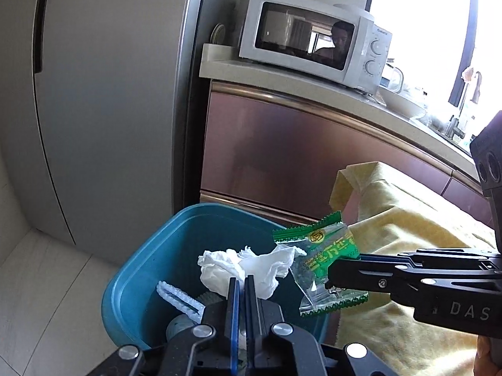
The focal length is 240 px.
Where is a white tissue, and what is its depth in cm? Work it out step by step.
Location: (218, 266)
Opposite edges: (200, 276), (288, 271)
Apparent span = sqrt((288 - 200)^2 + (276 - 271)^2) = 88 px
Real span ≈ 5.6 cm
Depth = focal length * real span / apparent span = 240 * 5.6 / 88 = 15.3 cm
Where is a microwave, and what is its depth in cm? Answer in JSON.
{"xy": [337, 43], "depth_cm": 50.0}
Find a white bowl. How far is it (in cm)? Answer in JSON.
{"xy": [396, 102], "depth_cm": 53.2}
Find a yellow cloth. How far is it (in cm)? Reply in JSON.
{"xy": [401, 216], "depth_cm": 23.3}
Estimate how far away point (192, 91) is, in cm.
50.3
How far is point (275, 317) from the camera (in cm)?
9.0
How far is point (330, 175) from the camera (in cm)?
58.0
